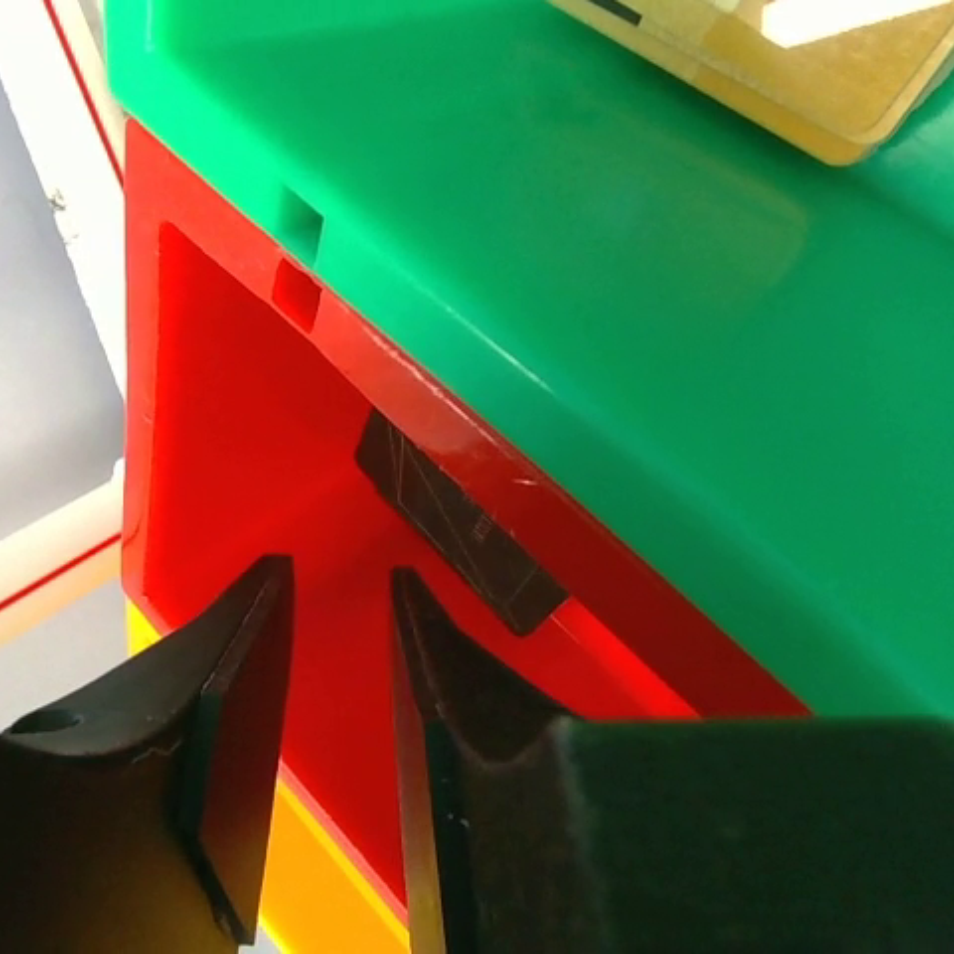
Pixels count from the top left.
Q1. find the forward offset of the tan-gold credit card at (827, 74) from the fingertips along the approach axis
Measure in centimeters.
A1. 1.6 cm.

Q2. Lateral offset direction of the tan-gold credit card at (827, 74) relative to the TCP: left or right?
A2. Right.

Q3. Give the lateral move that would center the gripper on the green tray at (734, 336). Measure in centimeters.
A3. Right by 4.3 cm.

